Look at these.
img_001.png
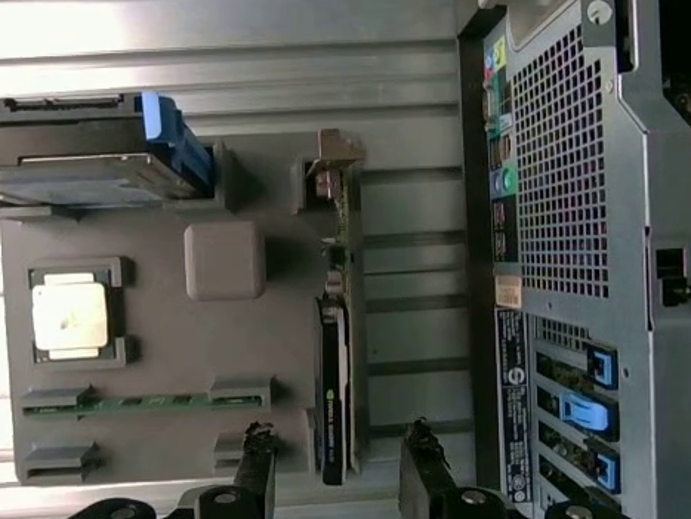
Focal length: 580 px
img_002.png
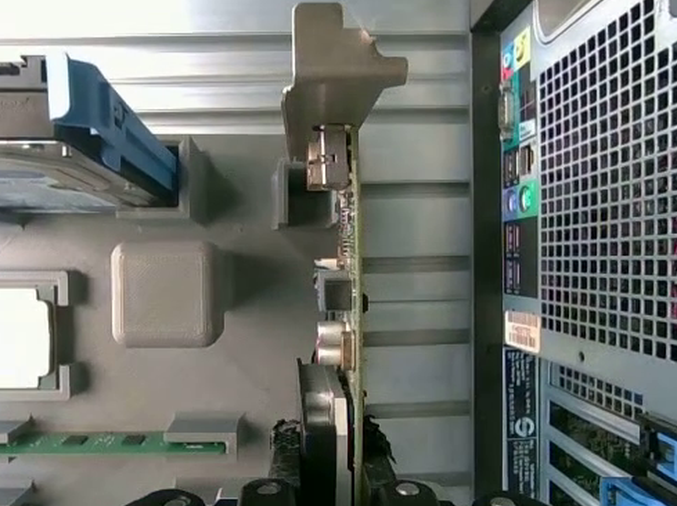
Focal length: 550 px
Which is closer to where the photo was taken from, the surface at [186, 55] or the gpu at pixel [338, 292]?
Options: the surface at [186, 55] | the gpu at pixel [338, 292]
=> the gpu at pixel [338, 292]
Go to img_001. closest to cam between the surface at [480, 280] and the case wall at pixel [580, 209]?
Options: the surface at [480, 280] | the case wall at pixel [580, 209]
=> the case wall at pixel [580, 209]
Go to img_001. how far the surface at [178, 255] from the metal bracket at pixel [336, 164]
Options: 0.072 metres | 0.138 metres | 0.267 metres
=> 0.138 metres
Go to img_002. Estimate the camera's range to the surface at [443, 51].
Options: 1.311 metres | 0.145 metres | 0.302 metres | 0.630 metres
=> 0.302 metres
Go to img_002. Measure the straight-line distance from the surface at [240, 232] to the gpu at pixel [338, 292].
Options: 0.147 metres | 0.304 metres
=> 0.147 metres
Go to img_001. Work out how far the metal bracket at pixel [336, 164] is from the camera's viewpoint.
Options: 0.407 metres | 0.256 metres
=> 0.256 metres
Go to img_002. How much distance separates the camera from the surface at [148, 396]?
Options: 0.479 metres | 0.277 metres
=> 0.277 metres
